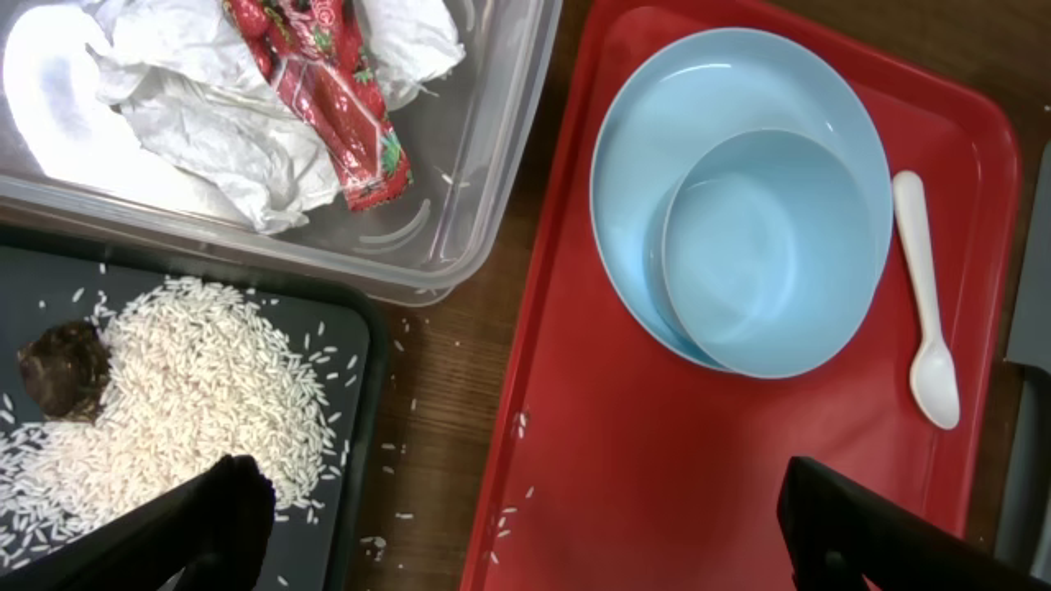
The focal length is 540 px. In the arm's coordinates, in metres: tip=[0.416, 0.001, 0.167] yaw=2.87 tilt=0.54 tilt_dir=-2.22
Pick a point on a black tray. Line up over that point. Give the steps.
Black tray: pixel (50, 261)
Where the gripper would land: (445, 378)
Error right in the image ≈ -0.171 m
Error up in the image ≈ 0.053 m
Image right, in the arm's axes = (cos(yaw), sin(yaw)) = (cos(2.87), sin(2.87)) = (-0.963, 0.268)
Image up, in the arm's axes = (-sin(yaw), cos(yaw)) = (-0.268, -0.963)
Move = error right * image right + error up * image up = -0.171 * (-0.963, 0.268) + 0.053 * (-0.268, -0.963) = (0.150, -0.097) m
Target = tip + move = (0.416, 0.001) + (0.150, -0.097) = (0.566, -0.096) m
Length of the move = sqrt(0.150^2 + (-0.097)^2) = 0.179 m
Lined up before the move (within 0.02 m)? 0.179 >= 0.02, so no
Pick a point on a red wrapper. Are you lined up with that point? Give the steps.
Red wrapper: pixel (307, 50)
Where the gripper would land: (445, 378)
Error right in the image ≈ -0.065 m
Error up in the image ≈ 0.146 m
Image right, in the arm's axes = (cos(yaw), sin(yaw)) = (cos(2.87), sin(2.87)) = (-0.963, 0.268)
Image up, in the arm's axes = (-sin(yaw), cos(yaw)) = (-0.268, -0.963)
Move = error right * image right + error up * image up = -0.065 * (-0.963, 0.268) + 0.146 * (-0.268, -0.963) = (0.023, -0.158) m
Target = tip + move = (0.416, 0.001) + (0.023, -0.158) = (0.439, -0.157) m
Length of the move = sqrt(0.023^2 + (-0.158)^2) = 0.160 m
Lined up (within 0.02 m)? 0.160 >= 0.02, so no
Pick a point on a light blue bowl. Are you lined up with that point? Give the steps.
Light blue bowl: pixel (764, 263)
Where the gripper would land: (445, 378)
Error right in the image ≈ 0.179 m
Error up in the image ≈ 0.064 m
Image right, in the arm's axes = (cos(yaw), sin(yaw)) = (cos(2.87), sin(2.87)) = (-0.963, 0.268)
Image up, in the arm's axes = (-sin(yaw), cos(yaw)) = (-0.268, -0.963)
Move = error right * image right + error up * image up = 0.179 * (-0.963, 0.268) + 0.064 * (-0.268, -0.963) = (-0.190, -0.014) m
Target = tip + move = (0.416, 0.001) + (-0.190, -0.014) = (0.226, -0.013) m
Length of the move = sqrt((-0.190)^2 + (-0.014)^2) = 0.191 m
Lined up (within 0.02 m)? 0.191 >= 0.02, so no
